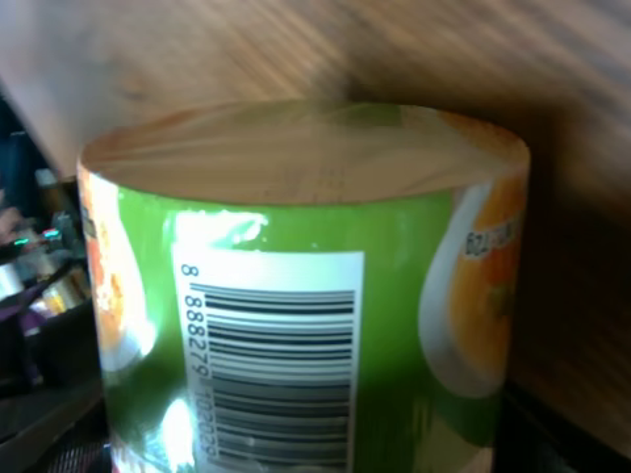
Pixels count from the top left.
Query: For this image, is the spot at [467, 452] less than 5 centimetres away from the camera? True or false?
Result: false
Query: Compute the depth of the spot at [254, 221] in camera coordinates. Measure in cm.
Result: 4.8 centimetres
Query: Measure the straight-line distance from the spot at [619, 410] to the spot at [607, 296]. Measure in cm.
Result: 2.7 centimetres
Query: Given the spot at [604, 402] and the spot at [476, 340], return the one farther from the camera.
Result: the spot at [604, 402]
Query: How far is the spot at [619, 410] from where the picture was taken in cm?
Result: 8.8 centimetres
